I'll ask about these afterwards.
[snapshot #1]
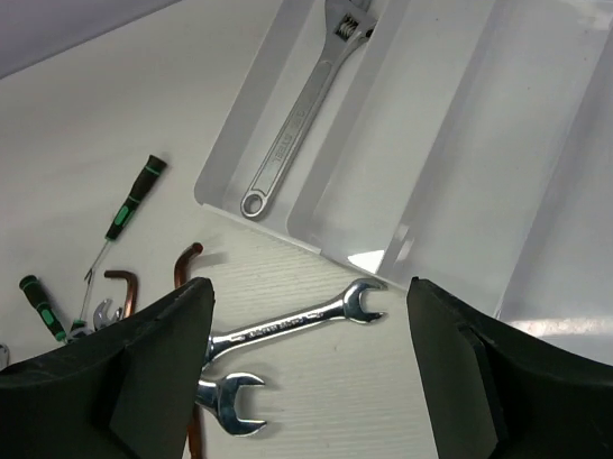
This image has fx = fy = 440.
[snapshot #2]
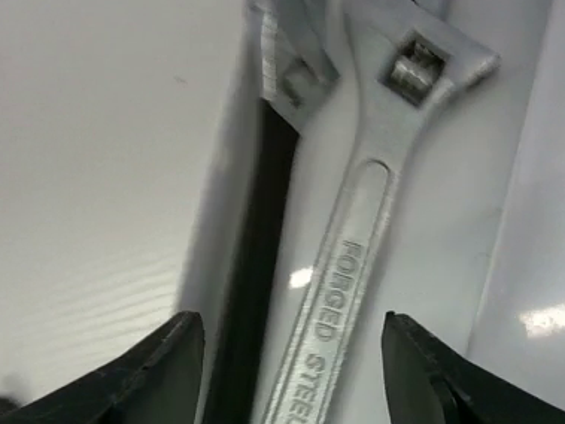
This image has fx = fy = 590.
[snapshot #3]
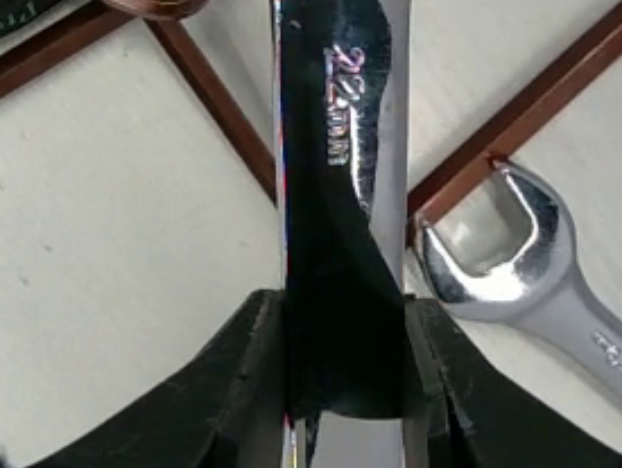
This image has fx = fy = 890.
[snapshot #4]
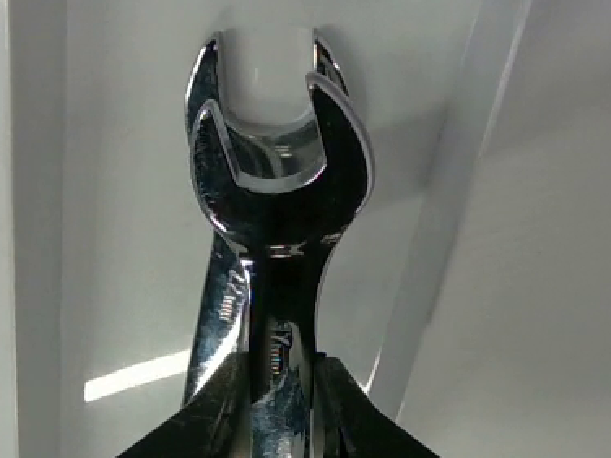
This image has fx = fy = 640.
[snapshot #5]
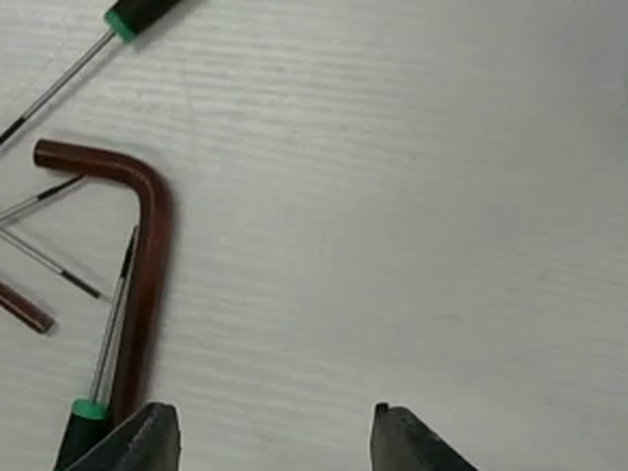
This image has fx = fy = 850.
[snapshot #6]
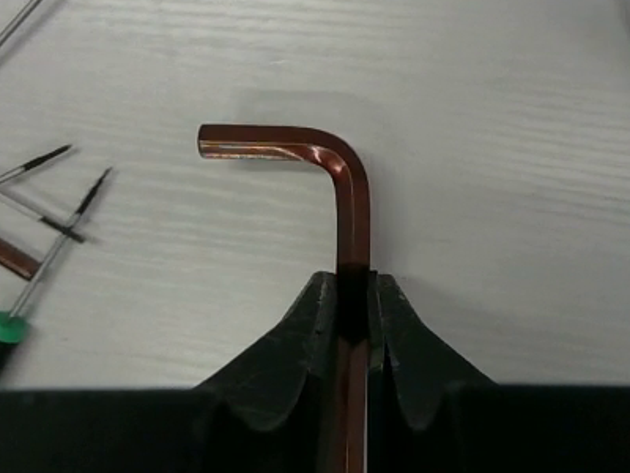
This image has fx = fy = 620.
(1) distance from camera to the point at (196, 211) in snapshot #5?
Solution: Roughly 0.226 m
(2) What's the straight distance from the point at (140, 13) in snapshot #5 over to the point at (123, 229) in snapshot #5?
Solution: Roughly 0.056 m
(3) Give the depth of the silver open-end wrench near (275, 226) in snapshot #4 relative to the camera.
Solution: Roughly 0.136 m
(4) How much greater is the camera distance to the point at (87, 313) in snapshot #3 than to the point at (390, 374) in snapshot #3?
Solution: Roughly 0.075 m
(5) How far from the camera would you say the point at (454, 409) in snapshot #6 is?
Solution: Roughly 0.039 m
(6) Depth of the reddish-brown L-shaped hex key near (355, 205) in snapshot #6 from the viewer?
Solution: Roughly 0.147 m
